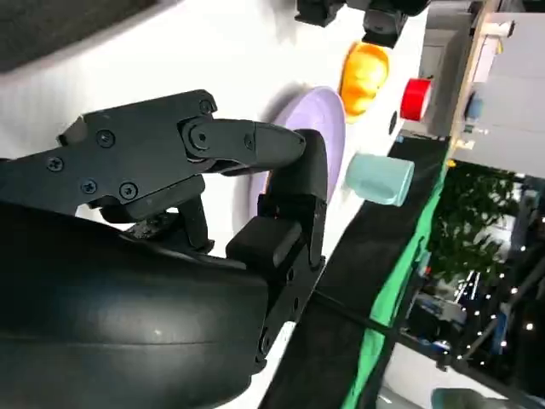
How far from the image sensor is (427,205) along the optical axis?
1.08m

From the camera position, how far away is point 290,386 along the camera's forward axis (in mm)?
845

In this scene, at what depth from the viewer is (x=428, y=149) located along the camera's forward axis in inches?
46.08

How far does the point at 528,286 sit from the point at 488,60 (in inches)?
149.67

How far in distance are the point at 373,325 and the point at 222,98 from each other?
792 millimetres

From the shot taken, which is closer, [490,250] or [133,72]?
[133,72]

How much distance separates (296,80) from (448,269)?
4574 mm

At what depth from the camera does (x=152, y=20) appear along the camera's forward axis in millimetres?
176

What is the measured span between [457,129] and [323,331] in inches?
72.38

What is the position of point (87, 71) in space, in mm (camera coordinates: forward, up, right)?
(156, 65, -87)

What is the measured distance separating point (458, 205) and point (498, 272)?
1.23m

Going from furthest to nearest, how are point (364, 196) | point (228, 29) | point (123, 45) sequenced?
point (364, 196) > point (228, 29) > point (123, 45)

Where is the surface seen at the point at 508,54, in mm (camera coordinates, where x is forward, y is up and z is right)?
(1955, 906, 1397)

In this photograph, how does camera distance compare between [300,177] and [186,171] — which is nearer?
[186,171]

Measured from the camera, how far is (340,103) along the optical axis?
14.92 inches

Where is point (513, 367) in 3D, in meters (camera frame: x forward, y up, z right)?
(4.195, -2.034, 3.051)

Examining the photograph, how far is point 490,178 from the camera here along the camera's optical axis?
11.992ft

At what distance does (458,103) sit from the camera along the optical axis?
1.94 m

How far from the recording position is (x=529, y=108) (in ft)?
6.98

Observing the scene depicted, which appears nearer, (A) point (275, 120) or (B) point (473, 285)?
(A) point (275, 120)

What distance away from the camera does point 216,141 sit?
86mm

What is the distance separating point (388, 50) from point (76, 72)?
55.3 cm

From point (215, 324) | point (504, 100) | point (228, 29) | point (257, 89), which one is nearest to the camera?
point (215, 324)
